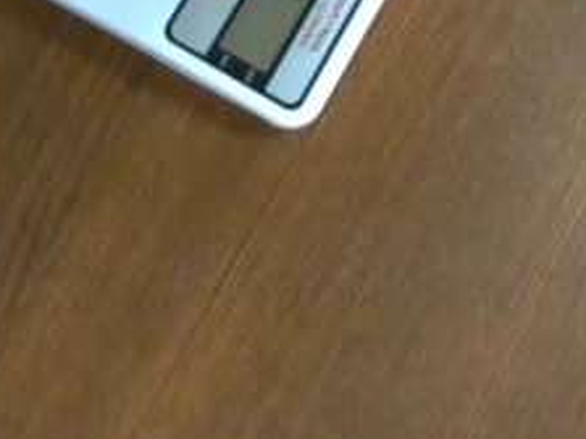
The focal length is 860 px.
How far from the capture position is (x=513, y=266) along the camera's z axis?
31.6 cm

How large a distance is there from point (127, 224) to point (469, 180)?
128mm

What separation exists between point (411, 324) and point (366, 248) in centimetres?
3.2

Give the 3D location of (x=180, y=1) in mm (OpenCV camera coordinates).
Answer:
(-40, -78, 304)

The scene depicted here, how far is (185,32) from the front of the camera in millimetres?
304

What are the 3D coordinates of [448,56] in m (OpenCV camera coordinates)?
(0.060, -0.063, 0.324)

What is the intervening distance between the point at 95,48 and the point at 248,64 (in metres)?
0.063

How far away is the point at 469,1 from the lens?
0.326 meters

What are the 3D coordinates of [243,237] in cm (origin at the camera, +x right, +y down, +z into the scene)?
(-1.8, 0.6, 31.8)

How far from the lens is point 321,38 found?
308 millimetres

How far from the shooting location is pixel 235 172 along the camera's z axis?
0.320m

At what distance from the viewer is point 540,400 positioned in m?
0.311

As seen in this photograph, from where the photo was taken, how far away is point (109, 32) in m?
0.306

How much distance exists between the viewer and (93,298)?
31.6cm

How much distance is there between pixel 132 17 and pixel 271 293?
0.364 ft

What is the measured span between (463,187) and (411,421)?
0.087 metres

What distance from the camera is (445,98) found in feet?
1.057

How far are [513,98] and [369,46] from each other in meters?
0.059
